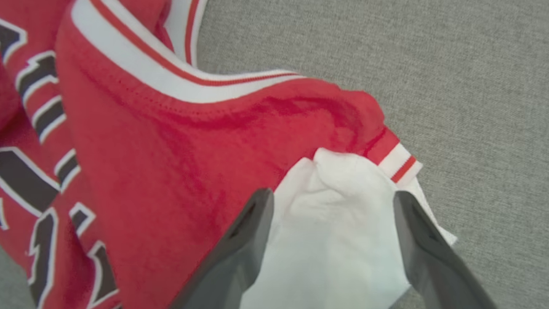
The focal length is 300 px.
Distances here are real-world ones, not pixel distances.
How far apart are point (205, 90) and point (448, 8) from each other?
14.2 cm

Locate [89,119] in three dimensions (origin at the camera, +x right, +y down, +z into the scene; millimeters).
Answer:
(-68, -13, 122)

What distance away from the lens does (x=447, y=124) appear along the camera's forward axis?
0.145 metres

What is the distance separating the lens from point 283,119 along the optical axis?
0.132 m

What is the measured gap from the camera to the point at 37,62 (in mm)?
128

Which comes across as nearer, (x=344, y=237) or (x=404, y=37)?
(x=344, y=237)

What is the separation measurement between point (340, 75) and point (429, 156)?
63 mm

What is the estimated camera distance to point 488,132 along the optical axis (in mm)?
141

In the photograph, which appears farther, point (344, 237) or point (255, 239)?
point (344, 237)

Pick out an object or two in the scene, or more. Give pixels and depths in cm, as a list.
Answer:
- white sleeve [327,269]: 12.1 cm

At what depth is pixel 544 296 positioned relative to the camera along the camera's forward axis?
0.121 m

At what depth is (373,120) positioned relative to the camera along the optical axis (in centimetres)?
12.9

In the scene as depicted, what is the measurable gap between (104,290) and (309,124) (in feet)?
0.333

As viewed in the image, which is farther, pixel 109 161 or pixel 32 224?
pixel 32 224

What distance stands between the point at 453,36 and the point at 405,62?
3.3 cm

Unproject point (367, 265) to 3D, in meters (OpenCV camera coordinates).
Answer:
(0.038, 0.046, 0.118)

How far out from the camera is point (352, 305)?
120 millimetres

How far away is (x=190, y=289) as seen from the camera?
0.230ft
